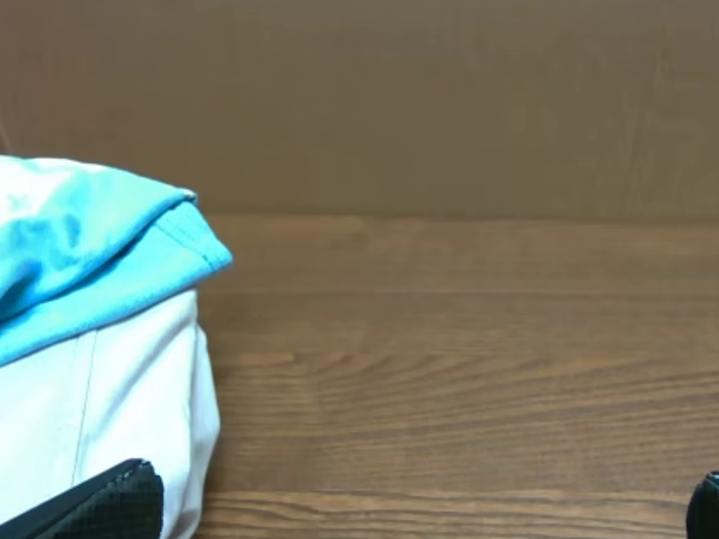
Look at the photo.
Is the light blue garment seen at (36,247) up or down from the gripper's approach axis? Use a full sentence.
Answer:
In the gripper's frame, the vertical direction toward the light blue garment seen at (36,247) is down.
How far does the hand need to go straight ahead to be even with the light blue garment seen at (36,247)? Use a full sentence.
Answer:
Counting only the direction the gripper points, the light blue garment seen at (36,247) is ahead of the jaw tips by 176 mm.
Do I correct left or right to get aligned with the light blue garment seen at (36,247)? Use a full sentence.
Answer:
With the gripper as reference, the light blue garment seen at (36,247) sits to the left.
